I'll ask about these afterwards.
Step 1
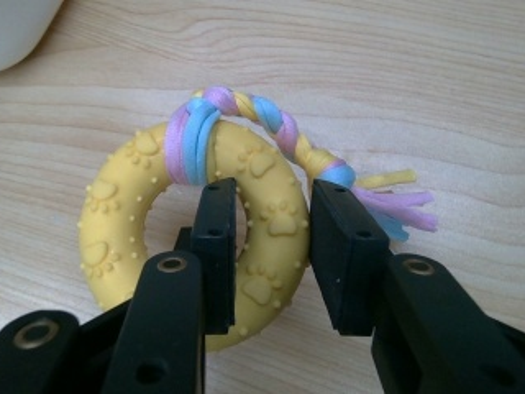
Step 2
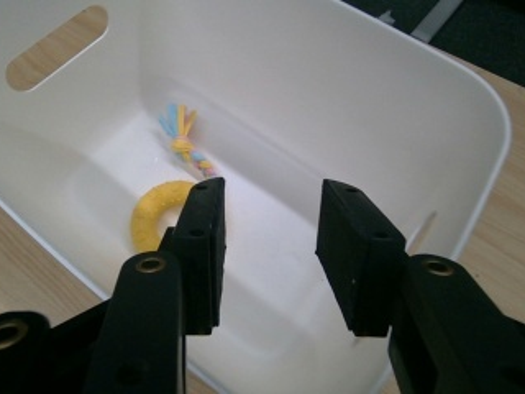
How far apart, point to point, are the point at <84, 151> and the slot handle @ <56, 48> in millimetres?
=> 145 mm.
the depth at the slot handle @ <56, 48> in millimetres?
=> 359 mm.
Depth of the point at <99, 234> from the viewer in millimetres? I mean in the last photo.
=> 280 mm.
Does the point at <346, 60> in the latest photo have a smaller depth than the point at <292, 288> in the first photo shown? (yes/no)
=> No.
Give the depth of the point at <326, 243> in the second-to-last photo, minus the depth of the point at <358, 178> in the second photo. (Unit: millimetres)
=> -195 mm.
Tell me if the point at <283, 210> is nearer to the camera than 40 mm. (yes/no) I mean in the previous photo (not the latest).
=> No.
